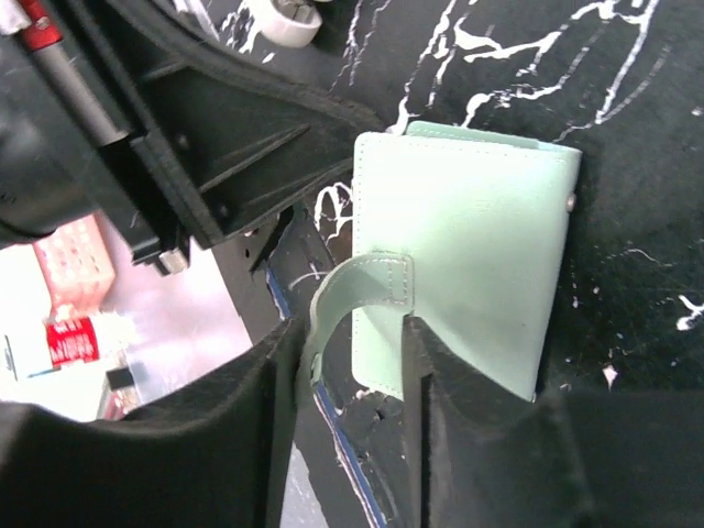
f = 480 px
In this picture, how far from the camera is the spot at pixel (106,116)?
14.2 cm
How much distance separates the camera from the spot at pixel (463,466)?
6.0 cm
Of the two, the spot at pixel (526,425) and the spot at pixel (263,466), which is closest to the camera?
The spot at pixel (526,425)
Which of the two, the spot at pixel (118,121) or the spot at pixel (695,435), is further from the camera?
The spot at pixel (118,121)
